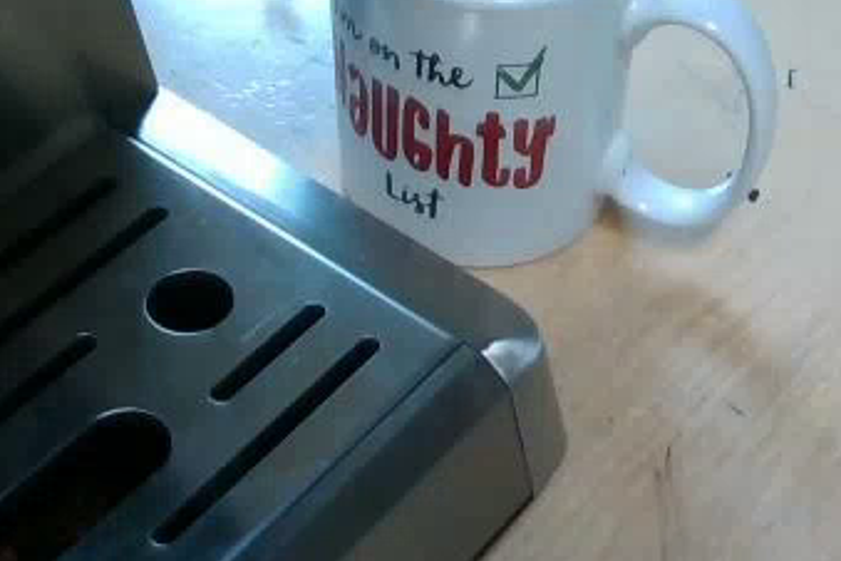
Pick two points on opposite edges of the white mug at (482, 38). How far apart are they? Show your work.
Real size ≈ 10.6 cm
Opposite edges: (336, 48), (752, 22)
Size in pixels = sqrt((752 - 336)^2 + (48 - 22)^2) = 417 px
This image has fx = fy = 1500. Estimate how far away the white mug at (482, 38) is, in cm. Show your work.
Depth = focal length * real size / size in pixels = 1500 * 10.6 / 417 = 38.1 cm
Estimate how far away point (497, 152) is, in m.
0.388
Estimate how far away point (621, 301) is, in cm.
42.6
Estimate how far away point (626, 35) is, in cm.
38.1
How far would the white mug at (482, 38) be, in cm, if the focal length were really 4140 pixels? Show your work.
Depth = focal length * real size / size in pixels = 4140 * 10.6 / 417 = 105.2 cm
